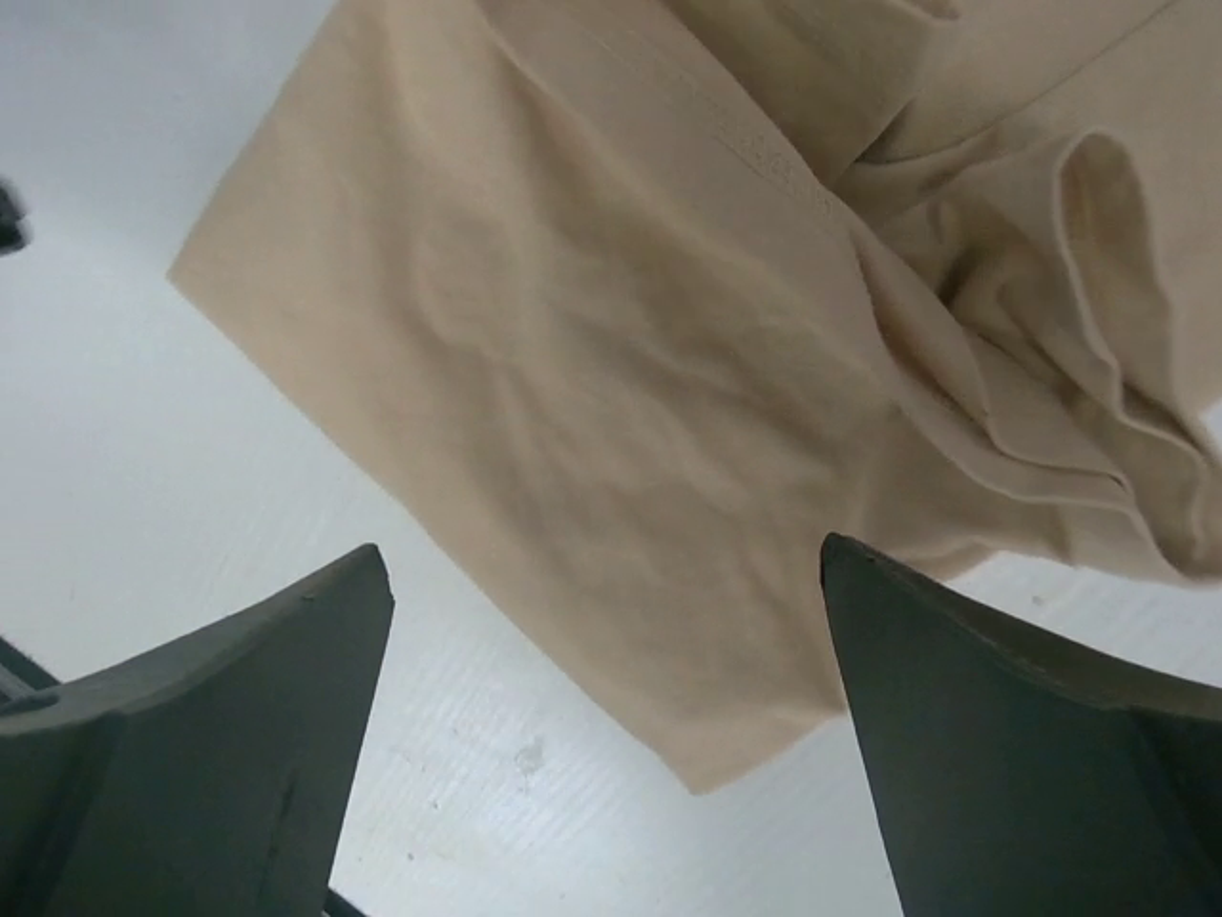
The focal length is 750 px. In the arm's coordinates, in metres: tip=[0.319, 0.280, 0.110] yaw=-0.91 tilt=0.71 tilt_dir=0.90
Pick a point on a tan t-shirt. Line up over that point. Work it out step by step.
Tan t-shirt: at (573, 381)
Spot straight below the gripper: (674, 469)
Gap right in the picture ≈ -0.032 m
Gap up in the picture ≈ 0.027 m
Picture right, in the arm's axes = (cos(yaw), sin(yaw)) = (cos(-0.91), sin(-0.91)) = (0.614, -0.790)
Picture up, in the arm's axes = (-sin(yaw), cos(yaw)) = (0.790, 0.614)
Move = gap right × picture right + gap up × picture up = -0.032 × (0.614, -0.790) + 0.027 × (0.790, 0.614) = (0.002, 0.042) m
Target = tip + move = (0.319, 0.280) + (0.002, 0.042) = (0.321, 0.322) m
Length of the move = √(0.002² + 0.042²) = 0.042 m
Lined up before the move (within 0.02 m)? 0.042 ≥ 0.02, so no
